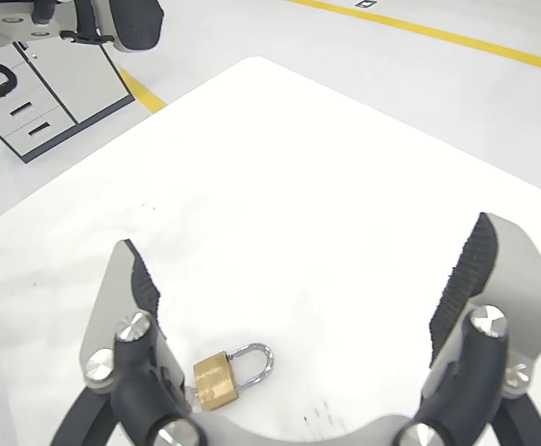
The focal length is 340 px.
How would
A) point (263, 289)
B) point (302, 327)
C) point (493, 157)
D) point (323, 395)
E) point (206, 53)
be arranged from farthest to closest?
point (206, 53) → point (493, 157) → point (263, 289) → point (302, 327) → point (323, 395)

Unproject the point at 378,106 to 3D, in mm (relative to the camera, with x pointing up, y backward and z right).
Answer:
(588, -1640, 562)

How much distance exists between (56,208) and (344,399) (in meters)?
0.533

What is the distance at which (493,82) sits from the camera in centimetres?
153.4

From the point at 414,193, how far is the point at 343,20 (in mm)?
2424

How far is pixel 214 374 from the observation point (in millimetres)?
317

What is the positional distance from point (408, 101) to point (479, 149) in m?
0.460

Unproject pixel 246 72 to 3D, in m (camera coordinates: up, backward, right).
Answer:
(0.292, -0.647, -0.040)

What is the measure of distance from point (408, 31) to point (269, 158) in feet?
6.824

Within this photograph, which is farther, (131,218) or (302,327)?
(131,218)

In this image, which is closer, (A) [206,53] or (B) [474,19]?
(B) [474,19]

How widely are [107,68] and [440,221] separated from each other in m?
2.417

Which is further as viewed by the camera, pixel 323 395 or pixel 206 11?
pixel 206 11

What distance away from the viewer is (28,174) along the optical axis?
216.4 cm

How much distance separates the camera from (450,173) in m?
0.388

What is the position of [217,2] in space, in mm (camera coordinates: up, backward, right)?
(2163, -3224, -499)

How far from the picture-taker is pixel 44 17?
0.212 meters

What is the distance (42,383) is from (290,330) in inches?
11.59

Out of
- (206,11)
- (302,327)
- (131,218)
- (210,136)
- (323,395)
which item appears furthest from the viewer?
(206,11)

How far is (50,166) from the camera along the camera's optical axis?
2.151m

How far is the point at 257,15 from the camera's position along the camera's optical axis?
2769mm

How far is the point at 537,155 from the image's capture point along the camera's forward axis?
1.215 m

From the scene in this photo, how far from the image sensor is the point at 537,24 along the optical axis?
5.696 ft
